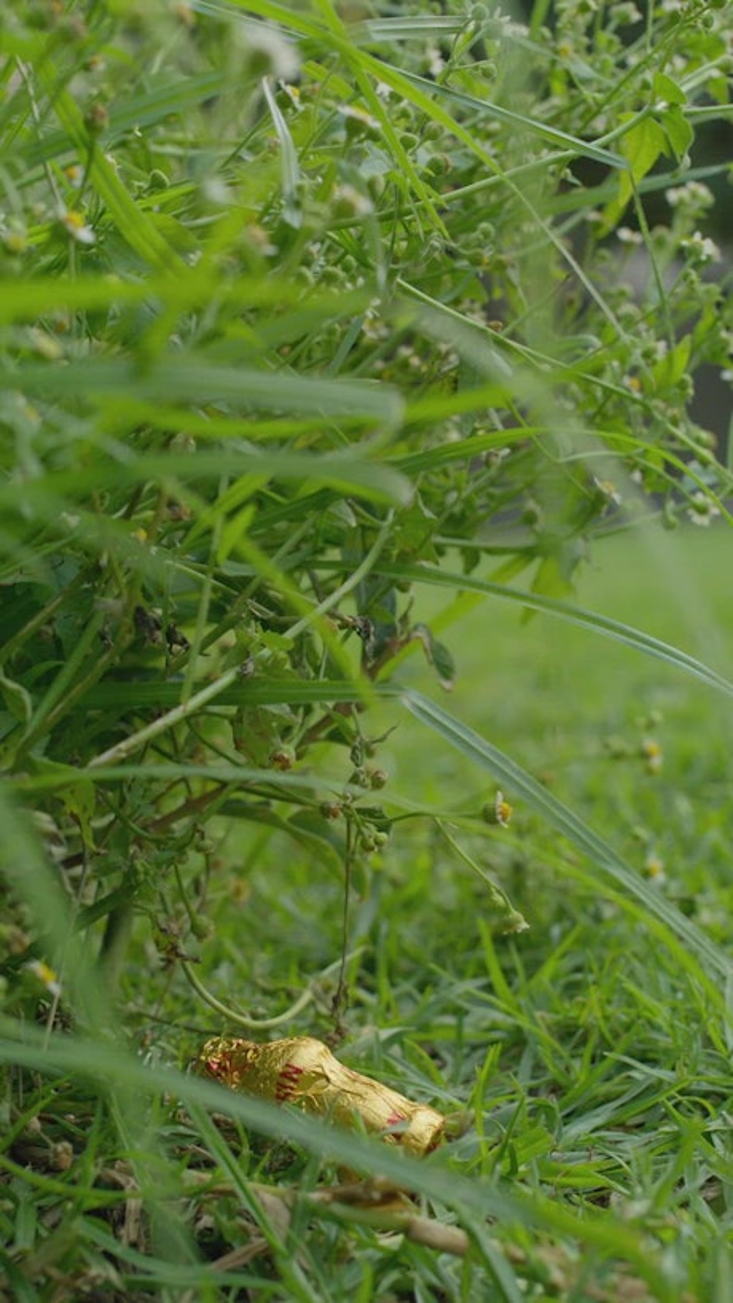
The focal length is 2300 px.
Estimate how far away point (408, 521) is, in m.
0.630
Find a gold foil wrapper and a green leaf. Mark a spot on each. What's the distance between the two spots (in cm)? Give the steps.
Gold foil wrapper: at (322, 1087), depth ≈ 60.7 cm
Green leaf: at (638, 163), depth ≈ 64.4 cm
Offset in the image plane ≈ 26.7 cm
Depth offset = 64.4 − 60.7 = 3.7 cm
Distance = √(offset in the image plane² + depth offset²) = √(26.7² + 3.7²) = 27.0 cm
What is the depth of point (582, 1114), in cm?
67.5
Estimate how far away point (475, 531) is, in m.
0.712
